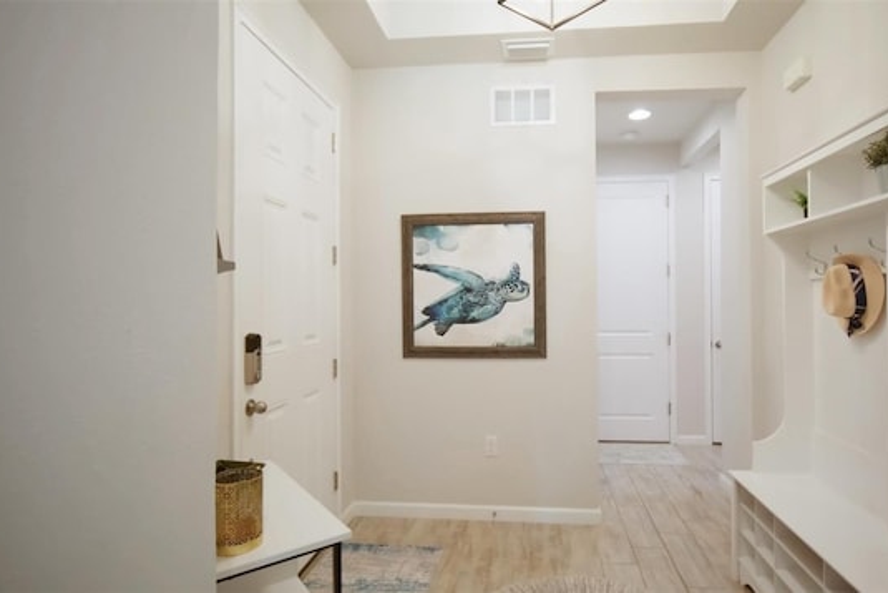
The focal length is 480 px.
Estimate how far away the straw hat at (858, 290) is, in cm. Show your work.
Endpoints: (851, 253), (851, 337)
True span ≈ 30.1 cm
Span in the image = 337 - 253 = 84 px
Distance from the camera = focal length * true span / span in the image = 480 * 30.1 / 84 = 172.0 cm
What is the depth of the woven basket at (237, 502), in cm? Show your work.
Endpoints: (239, 460), (237, 555)
True span ≈ 19.4 cm
Span in the image = sqrt((239 - 237)^2 + (555 - 460)^2) = 95 px
Distance from the camera = focal length * true span / span in the image = 480 * 19.4 / 95 = 98.0 cm
